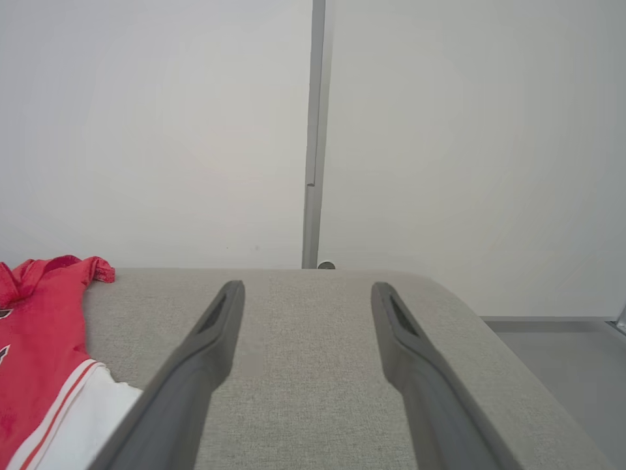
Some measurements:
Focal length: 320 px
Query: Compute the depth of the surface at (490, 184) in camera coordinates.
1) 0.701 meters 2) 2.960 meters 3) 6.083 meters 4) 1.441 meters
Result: 1
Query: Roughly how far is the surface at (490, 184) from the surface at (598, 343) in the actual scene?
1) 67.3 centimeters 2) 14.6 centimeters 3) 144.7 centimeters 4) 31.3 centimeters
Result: 1
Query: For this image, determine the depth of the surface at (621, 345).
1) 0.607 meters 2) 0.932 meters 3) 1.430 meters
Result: 2
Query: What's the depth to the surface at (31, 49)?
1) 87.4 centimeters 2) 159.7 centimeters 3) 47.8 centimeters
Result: 3
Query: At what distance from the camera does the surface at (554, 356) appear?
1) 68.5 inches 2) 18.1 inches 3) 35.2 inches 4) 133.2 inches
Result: 3
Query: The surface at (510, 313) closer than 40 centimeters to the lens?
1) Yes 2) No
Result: 2
